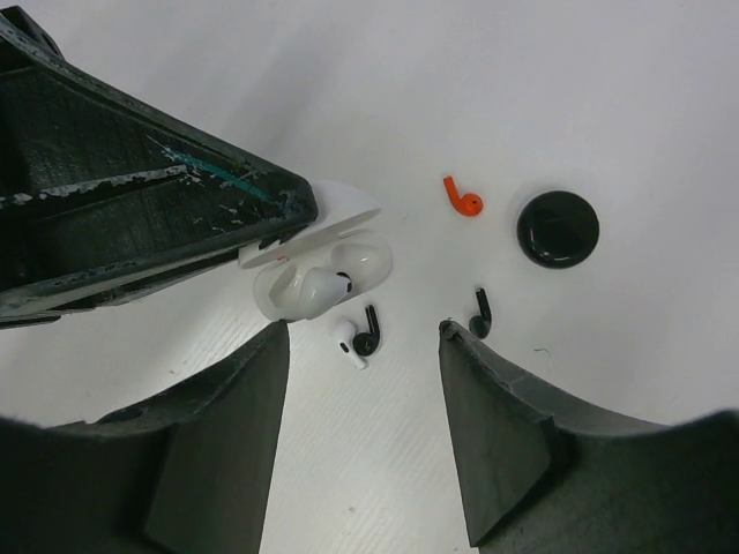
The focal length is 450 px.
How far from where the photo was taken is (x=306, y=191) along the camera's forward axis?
0.12m

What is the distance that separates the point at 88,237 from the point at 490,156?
250 mm

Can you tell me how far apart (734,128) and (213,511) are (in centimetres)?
36.5

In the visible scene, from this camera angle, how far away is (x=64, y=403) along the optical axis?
309 millimetres

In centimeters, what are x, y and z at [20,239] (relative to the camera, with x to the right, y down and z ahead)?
(-8.3, -0.9, 10.7)

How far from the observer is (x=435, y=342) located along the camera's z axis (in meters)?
0.29

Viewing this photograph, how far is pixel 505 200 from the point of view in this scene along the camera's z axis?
296 millimetres

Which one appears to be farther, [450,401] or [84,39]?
[84,39]

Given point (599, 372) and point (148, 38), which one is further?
point (148, 38)

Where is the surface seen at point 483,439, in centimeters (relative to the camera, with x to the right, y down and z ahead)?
(2.4, 3.3, 9.4)

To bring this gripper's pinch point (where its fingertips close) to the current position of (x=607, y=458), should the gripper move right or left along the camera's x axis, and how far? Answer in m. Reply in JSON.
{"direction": "right", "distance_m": 0.027}

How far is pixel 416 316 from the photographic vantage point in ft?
0.97

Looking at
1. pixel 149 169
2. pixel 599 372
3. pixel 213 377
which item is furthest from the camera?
pixel 599 372

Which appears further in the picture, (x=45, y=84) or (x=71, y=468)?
(x=45, y=84)

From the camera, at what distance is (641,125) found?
0.29 meters

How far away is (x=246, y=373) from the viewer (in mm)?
97

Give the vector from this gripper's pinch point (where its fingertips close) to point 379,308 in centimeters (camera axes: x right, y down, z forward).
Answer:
(0.8, 0.3, 14.7)

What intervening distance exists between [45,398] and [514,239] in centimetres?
33.8

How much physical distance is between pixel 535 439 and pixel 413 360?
0.23 m

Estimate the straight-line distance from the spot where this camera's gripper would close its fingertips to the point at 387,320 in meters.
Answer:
0.15

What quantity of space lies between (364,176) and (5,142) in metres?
0.22

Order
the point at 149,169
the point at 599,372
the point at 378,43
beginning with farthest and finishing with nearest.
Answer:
1. the point at 378,43
2. the point at 599,372
3. the point at 149,169

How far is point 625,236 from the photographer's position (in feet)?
0.95

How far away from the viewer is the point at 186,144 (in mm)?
117

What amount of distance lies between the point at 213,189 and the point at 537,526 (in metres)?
0.10

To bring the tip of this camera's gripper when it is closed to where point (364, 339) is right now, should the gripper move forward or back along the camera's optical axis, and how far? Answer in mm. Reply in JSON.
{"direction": "forward", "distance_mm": 141}

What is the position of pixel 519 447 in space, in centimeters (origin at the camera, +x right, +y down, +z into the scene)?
(2.4, 2.7, 7.2)
